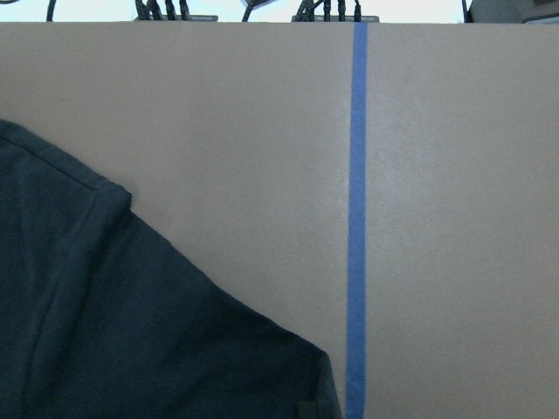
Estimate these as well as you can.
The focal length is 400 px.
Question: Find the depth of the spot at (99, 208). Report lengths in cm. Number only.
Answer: 24.5

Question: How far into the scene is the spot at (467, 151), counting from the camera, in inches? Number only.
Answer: 10.1

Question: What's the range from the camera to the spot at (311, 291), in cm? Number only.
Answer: 22.7

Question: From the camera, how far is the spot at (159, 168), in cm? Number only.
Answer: 26.9

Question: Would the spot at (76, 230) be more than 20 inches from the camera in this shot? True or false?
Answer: false

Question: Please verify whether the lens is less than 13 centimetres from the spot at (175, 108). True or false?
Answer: false

